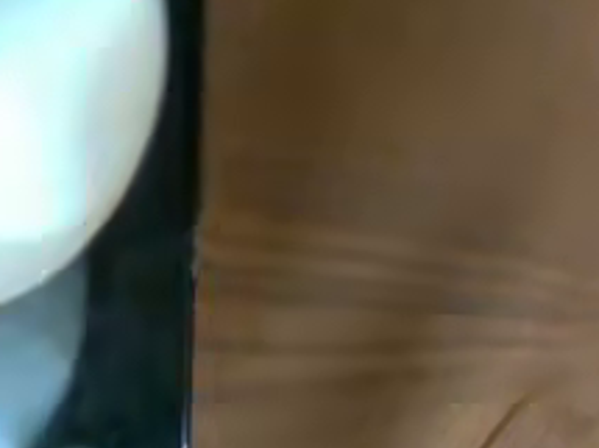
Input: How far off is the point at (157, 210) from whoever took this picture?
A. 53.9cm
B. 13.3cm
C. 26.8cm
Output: B
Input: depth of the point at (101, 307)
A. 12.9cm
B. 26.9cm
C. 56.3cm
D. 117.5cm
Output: A
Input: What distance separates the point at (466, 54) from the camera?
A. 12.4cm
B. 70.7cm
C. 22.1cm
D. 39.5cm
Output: C
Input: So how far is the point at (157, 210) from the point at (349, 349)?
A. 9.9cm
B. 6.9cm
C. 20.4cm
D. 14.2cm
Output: A
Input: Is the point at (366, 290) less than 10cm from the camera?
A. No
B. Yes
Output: A
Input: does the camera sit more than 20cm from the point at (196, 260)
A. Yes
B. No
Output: B
